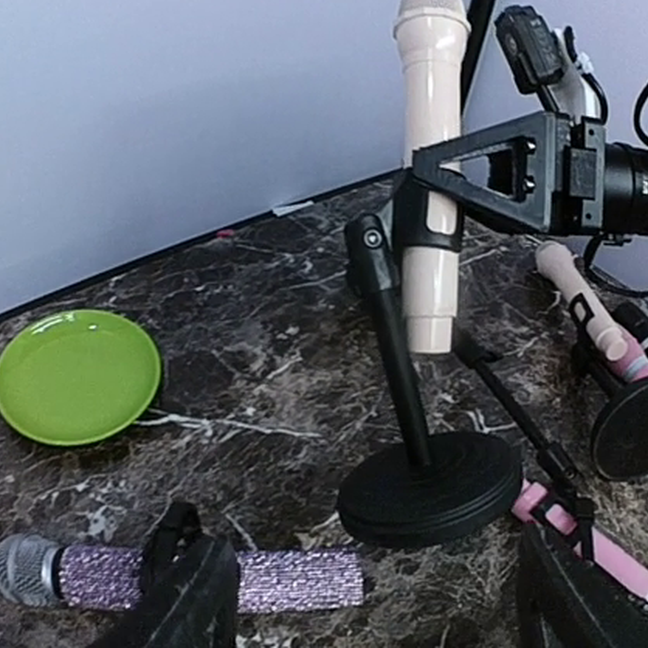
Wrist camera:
**Question:** Which lies at a smaller distance from the gripper's fingertips, the round-based stand at (400, 504) or the microphone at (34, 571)?
**Answer:** the round-based stand

**Question:** Can you tell me whether moving the gripper 500 millimeters forward would bring its fingertips beyond the green plate at (76, 377)? (Y/N)
**Answer:** Y

**Question:** Imagine someone sliding the green plate at (76, 377) over to the round-based stand at (400, 504). Right or left, in the image?
**Answer:** right

**Question:** Down or up in the picture: which way must the green plate at (76, 377) go to end up at the microphone?
**Answer:** down

